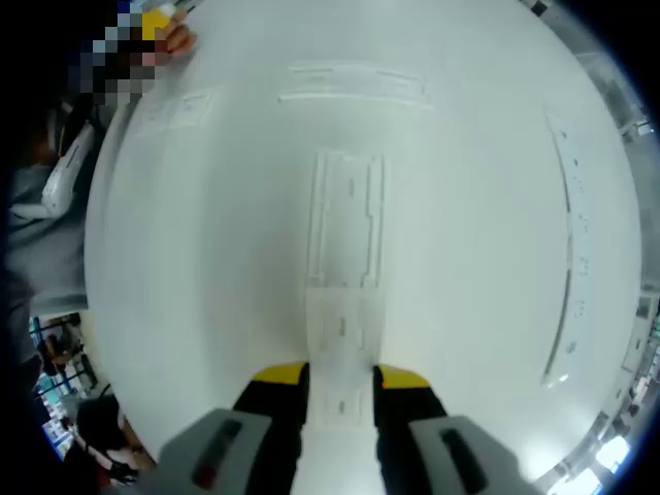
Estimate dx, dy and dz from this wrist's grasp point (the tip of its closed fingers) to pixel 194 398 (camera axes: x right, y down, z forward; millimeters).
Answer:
(-135, 59, 0)

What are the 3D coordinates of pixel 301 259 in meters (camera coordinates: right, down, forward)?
(-0.021, -0.003, 0.119)

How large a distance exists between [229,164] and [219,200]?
25 millimetres

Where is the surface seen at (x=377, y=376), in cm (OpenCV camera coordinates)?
(1.9, 5.4, 9.4)

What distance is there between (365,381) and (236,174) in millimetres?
150

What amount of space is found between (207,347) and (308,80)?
0.655 feet

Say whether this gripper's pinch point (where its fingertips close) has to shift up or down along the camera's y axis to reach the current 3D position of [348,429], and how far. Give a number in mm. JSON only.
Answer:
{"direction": "down", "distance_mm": 64}

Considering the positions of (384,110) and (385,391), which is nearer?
(385,391)

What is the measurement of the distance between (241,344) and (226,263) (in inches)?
2.08

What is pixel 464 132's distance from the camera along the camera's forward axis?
4.40 inches

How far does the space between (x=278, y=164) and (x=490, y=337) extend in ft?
0.599

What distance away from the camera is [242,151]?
0.115 m

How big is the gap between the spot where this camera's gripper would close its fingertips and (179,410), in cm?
18.5

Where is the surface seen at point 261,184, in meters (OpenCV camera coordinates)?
(-0.046, -0.048, 0.116)

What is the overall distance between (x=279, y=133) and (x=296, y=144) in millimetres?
15

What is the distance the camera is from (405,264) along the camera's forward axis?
118 millimetres

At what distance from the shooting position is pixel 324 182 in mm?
115

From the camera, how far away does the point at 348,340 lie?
0.118 m

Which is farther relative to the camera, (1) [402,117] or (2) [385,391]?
(1) [402,117]

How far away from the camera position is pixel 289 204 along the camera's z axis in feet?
0.384

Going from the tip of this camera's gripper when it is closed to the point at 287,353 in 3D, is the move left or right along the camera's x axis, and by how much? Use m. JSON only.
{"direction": "left", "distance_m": 0.043}

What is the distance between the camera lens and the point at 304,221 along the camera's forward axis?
11.8 cm

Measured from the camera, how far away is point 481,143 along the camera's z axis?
0.112 metres

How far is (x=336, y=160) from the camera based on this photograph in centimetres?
11.4

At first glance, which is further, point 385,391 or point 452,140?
point 452,140
